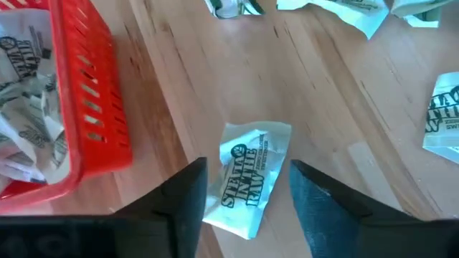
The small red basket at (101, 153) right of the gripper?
No.
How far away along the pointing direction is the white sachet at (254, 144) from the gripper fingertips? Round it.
1 cm.
